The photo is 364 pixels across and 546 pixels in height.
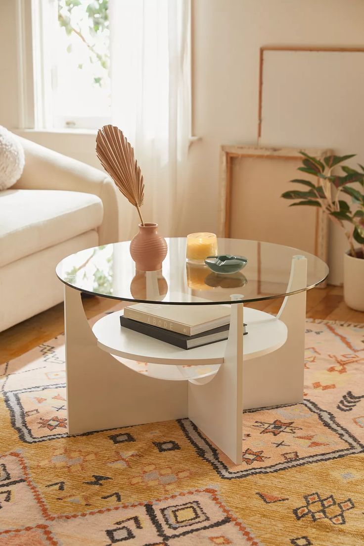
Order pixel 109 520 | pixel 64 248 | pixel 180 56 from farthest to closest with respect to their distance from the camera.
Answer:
pixel 180 56, pixel 64 248, pixel 109 520

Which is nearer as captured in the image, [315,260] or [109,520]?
[109,520]

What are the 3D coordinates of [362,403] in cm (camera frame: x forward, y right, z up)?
(202, 54, -39)

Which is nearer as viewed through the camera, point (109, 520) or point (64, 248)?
point (109, 520)

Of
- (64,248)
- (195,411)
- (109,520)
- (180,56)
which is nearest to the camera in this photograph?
(109,520)

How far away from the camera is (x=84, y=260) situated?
197 cm

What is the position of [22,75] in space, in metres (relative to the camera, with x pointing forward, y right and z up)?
(3.65, -0.86, 1.06)

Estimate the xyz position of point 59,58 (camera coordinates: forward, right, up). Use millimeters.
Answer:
(3768, -684, 1195)

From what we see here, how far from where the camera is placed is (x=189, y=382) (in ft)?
6.22

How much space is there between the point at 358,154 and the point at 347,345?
1.11 meters

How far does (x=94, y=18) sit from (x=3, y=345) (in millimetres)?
2020

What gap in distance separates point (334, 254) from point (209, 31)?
50.3 inches

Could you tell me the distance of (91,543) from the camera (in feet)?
4.41

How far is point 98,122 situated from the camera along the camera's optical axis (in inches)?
148

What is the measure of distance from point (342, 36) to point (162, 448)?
2229 millimetres

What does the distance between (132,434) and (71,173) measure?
1.60 metres

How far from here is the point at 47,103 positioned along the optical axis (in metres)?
3.74

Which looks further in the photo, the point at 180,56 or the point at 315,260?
the point at 180,56

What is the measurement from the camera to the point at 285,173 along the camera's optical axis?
11.0ft

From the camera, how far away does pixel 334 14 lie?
10.3 ft

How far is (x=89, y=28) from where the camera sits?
145 inches

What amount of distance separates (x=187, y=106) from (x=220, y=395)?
6.87 ft

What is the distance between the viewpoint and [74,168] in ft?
10.2
